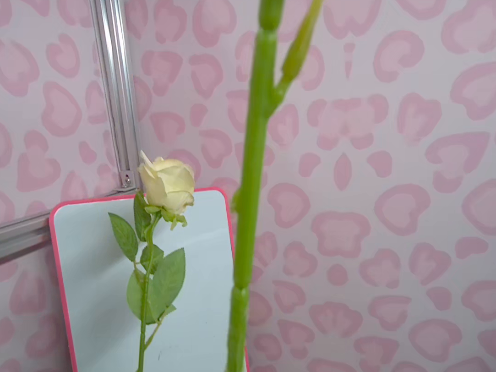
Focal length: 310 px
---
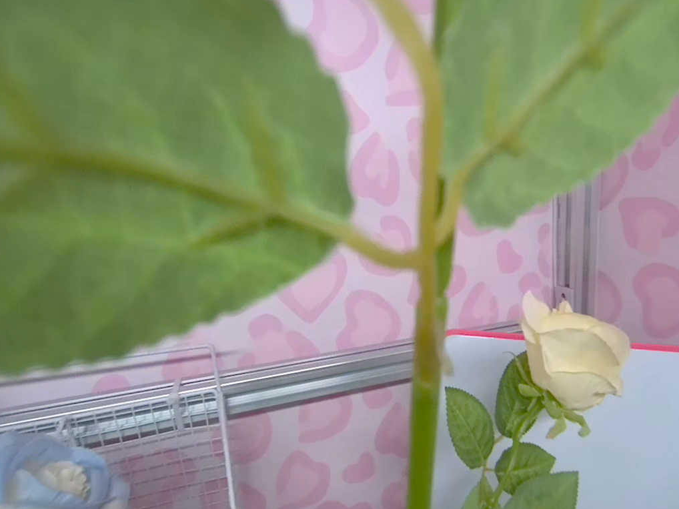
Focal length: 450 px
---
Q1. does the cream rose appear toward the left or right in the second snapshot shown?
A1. Right

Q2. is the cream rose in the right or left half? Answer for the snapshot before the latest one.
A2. Left

